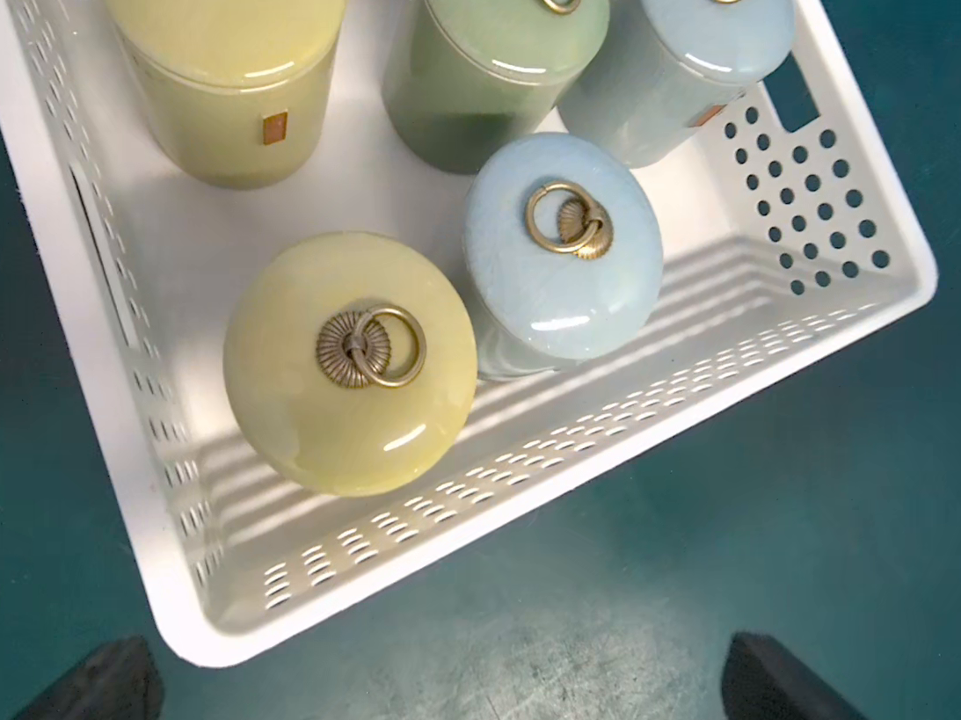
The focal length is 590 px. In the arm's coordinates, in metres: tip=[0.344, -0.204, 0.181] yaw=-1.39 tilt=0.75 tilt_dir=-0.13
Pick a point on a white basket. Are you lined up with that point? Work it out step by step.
White basket: at (258, 555)
Spot straight below the gripper: (353, 555)
Gap right in the picture ≈ -0.031 m
Gap up in the picture ≈ -0.006 m
Picture right, in the arm's axes = (cos(yaw), sin(yaw)) = (cos(-1.39), sin(-1.39)) = (0.180, -0.984)
Picture up, in the arm's axes = (-sin(yaw), cos(yaw)) = (0.984, 0.180)
Move = gap right · picture right + gap up · picture up = -0.031 · (0.180, -0.984) + (-0.006) · (0.984, 0.180) = (-0.011, 0.029) m
Goal = tip + move = (0.344, -0.204) + (-0.011, 0.029) = (0.333, -0.175) m
Length of the move = √((-0.011)² + 0.029²) = 0.031 m
Lined up (within 0.02 m)? 0.031 ≥ 0.02, so no
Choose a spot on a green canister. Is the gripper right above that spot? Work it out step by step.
Green canister: at (504, 23)
Spot straight below the gripper: (353, 555)
Gap right in the picture ≈ 0.045 m
Gap up in the picture ≈ 0.172 m
Picture right, in the arm's axes = (cos(yaw), sin(yaw)) = (cos(-1.39), sin(-1.39)) = (0.180, -0.984)
Picture up, in the arm's axes = (-sin(yaw), cos(yaw)) = (0.984, 0.180)
Move = gap right · picture right + gap up · picture up = 0.045 · (0.180, -0.984) + 0.172 · (0.984, 0.180) = (0.177, -0.013) m
Goal = tip + move = (0.344, -0.204) + (0.177, -0.013) = (0.521, -0.217) m
Length of the move = √(0.177² + (-0.013)²) = 0.177 m
Lined up (within 0.02 m)? 0.177 ≥ 0.02, so no
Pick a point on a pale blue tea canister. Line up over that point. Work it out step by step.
Pale blue tea canister: at (556, 287)
Spot straight below the gripper: (353, 555)
Gap right in the picture ≈ 0.061 m
Gap up in the picture ≈ 0.080 m
Picture right, in the arm's axes = (cos(yaw), sin(yaw)) = (cos(-1.39), sin(-1.39)) = (0.180, -0.984)
Picture up, in the arm's axes = (-sin(yaw), cos(yaw)) = (0.984, 0.180)
Move = gap right · picture right + gap up · picture up = 0.061 · (0.180, -0.984) + 0.080 · (0.984, 0.180) = (0.090, -0.046) m
Goal = tip + move = (0.344, -0.204) + (0.090, -0.046) = (0.434, -0.250) m
Length of the move = √(0.090² + (-0.046)²) = 0.101 m
Lined up before moving (within 0.02 m)? 0.101 ≥ 0.02, so no
